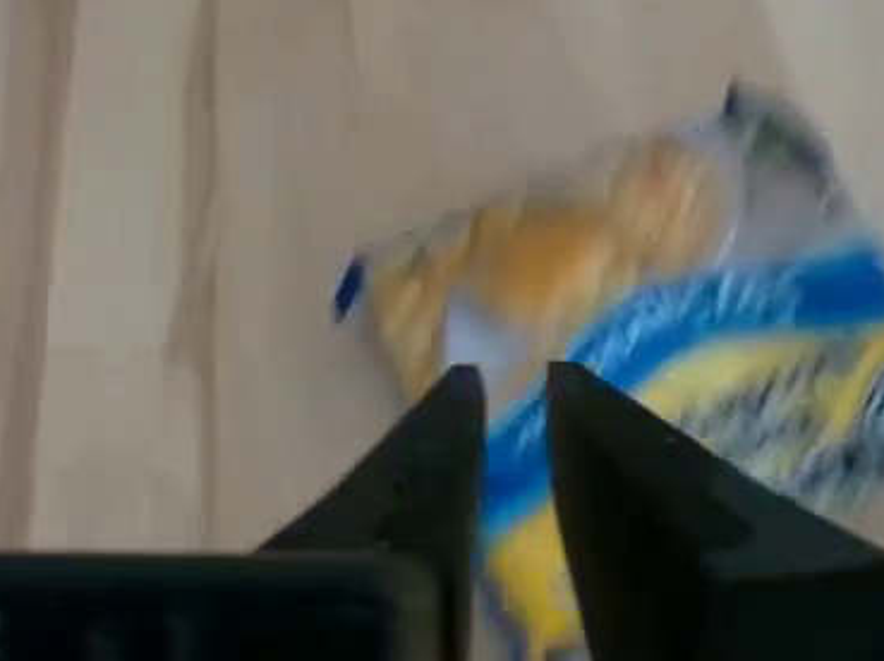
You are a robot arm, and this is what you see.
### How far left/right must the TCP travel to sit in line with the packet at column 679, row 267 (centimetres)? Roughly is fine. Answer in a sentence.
Laterally, the packet at column 679, row 267 lies away from the gripper tips by 5 centimetres to the right.

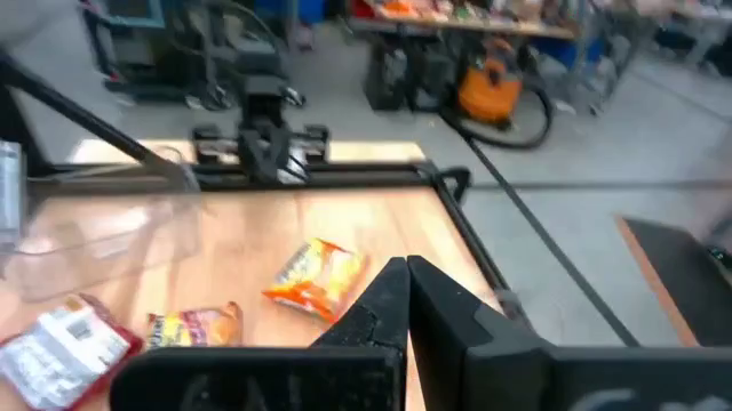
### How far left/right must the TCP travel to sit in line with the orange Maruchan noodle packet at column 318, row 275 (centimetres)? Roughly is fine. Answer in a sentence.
Laterally, the orange Maruchan noodle packet at column 318, row 275 lies away from the gripper tips by 8 centimetres to the left.

